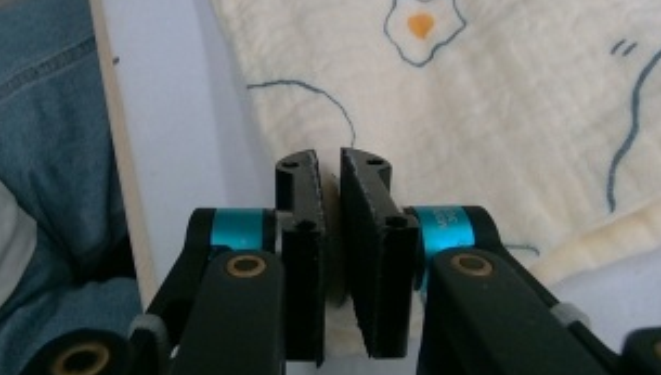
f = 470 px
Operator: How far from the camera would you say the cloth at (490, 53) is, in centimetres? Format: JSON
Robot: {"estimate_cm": 15.0}
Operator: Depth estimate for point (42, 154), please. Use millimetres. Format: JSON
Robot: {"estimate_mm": 272}
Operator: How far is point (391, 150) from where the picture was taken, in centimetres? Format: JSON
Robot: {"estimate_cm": 13.8}
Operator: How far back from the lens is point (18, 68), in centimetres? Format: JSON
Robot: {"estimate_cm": 27.7}
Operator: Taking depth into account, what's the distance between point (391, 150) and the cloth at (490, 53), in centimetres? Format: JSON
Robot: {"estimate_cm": 4.6}
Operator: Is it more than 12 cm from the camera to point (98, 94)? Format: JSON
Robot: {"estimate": true}
